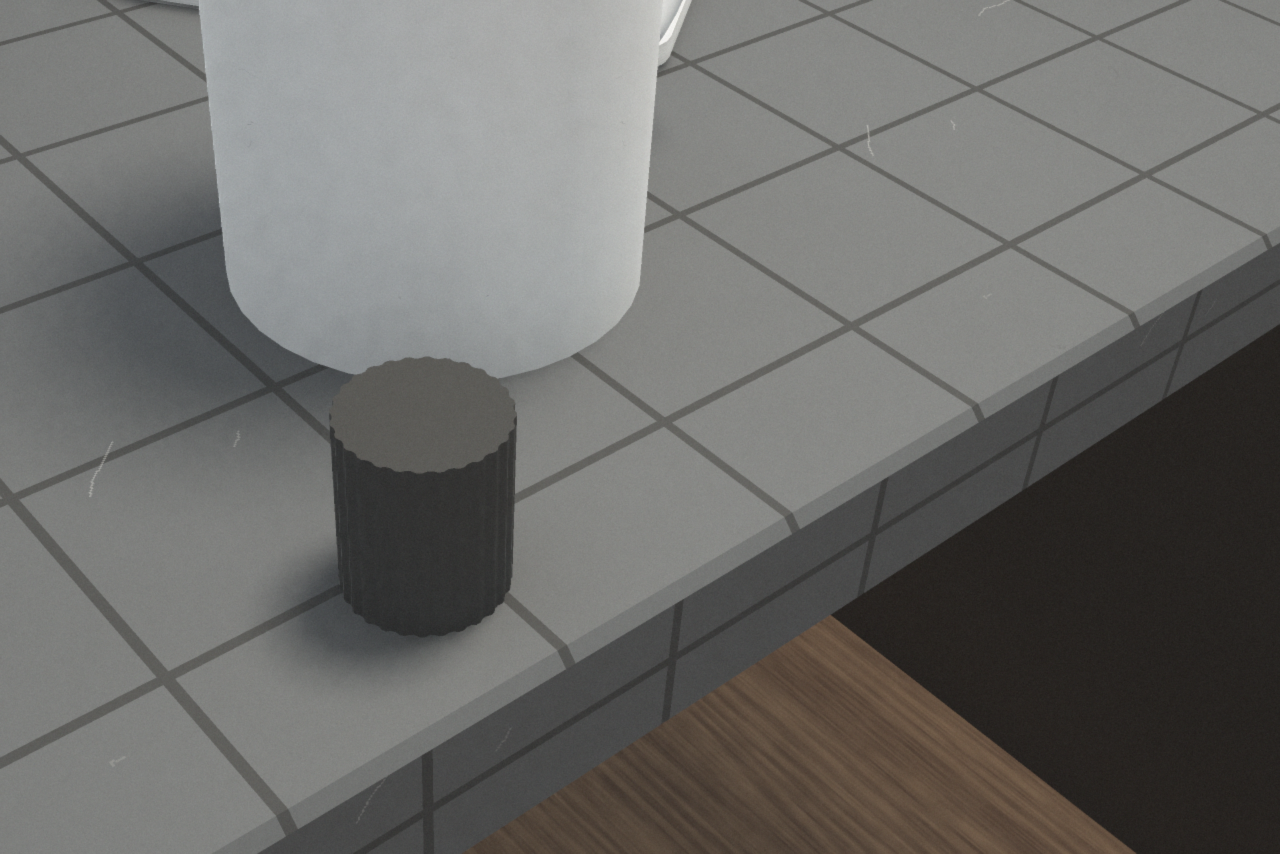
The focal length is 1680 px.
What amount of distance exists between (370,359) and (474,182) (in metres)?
0.038

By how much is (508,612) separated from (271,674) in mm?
33

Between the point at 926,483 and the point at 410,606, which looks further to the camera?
the point at 926,483

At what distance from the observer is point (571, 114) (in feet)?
0.824

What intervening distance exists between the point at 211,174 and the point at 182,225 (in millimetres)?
18

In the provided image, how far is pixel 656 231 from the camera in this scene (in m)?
0.313

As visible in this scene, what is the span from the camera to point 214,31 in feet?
0.827

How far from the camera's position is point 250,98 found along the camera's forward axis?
251 millimetres

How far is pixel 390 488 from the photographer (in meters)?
0.213

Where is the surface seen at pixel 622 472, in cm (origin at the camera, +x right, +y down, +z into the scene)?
(-0.3, 0.7, 25.9)

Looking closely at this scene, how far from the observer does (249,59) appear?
0.809 ft

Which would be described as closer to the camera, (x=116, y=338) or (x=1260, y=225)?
(x=116, y=338)

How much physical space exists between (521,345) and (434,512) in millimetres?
63

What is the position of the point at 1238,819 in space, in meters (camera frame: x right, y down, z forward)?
(0.354, 0.232, 0.993)

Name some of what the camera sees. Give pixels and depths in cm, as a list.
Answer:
- cap [424,494]: 21.3 cm

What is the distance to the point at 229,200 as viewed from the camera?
0.272m

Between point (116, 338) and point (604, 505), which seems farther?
point (116, 338)

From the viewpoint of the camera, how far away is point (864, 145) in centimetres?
34.4
